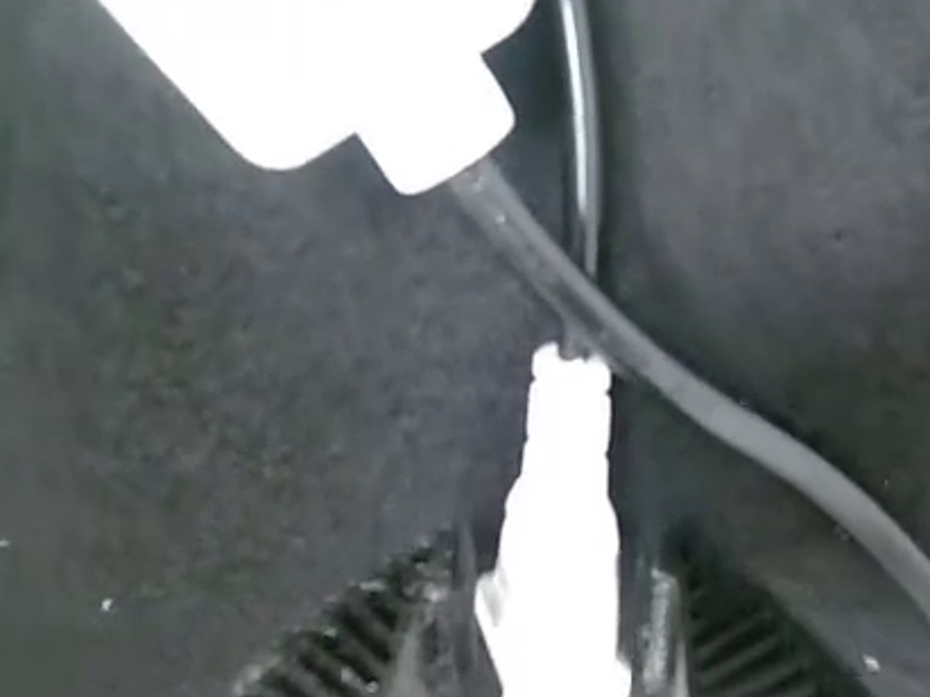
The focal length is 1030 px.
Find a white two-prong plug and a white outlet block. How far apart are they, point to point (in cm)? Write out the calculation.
White two-prong plug: at (562, 546), depth ~ 11.7 cm
White outlet block: at (288, 10), depth ~ 8.0 cm
Offset in the image plane ~ 5.1 cm
Depth offset = 11.7 - 8.0 = 3.7 cm
Distance = sqrt(offset in the image plane**2 + depth offset**2) = sqrt(5.1**2 + 3.7**2) = 6.3 cm
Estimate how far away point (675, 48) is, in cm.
9.6
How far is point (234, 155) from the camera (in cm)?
10.3
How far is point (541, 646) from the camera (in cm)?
12.1
